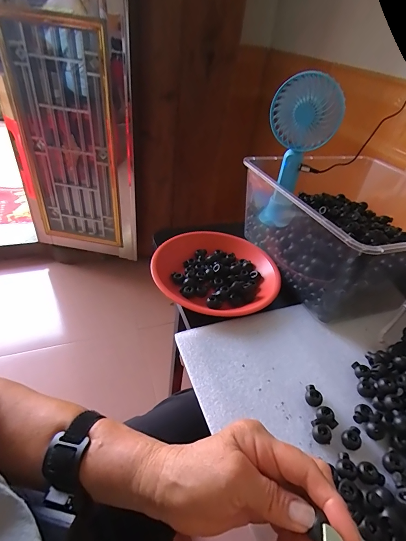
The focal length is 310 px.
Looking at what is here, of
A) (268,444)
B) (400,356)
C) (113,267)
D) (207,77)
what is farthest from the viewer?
(113,267)

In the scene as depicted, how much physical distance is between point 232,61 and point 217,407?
4.019 feet

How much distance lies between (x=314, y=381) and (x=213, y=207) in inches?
54.25

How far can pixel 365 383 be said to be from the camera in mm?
351

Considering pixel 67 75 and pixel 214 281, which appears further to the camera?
pixel 67 75

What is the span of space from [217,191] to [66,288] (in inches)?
37.42

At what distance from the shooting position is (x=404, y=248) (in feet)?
1.082

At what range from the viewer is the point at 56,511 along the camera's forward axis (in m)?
0.241

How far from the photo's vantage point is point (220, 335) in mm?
392

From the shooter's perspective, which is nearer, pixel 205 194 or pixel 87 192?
pixel 87 192

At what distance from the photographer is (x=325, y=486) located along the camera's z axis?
0.695 ft

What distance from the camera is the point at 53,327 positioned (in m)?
1.700

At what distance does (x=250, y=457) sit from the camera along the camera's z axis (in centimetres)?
22.3

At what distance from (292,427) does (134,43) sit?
1197 millimetres

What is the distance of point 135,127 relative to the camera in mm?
1191

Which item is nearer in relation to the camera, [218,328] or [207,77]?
[218,328]

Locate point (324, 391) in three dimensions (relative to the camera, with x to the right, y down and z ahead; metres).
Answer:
(0.137, 0.137, 0.345)

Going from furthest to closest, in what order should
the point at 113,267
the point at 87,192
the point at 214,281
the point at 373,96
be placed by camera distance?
the point at 113,267 → the point at 87,192 → the point at 373,96 → the point at 214,281

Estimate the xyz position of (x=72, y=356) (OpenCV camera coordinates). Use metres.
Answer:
(-0.742, 0.488, 1.733)

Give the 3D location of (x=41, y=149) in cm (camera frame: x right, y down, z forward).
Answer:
(-61.9, -46.2, 117.1)

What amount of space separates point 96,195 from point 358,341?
1.155 meters

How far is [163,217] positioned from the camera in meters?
1.650

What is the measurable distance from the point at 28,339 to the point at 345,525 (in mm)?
1829
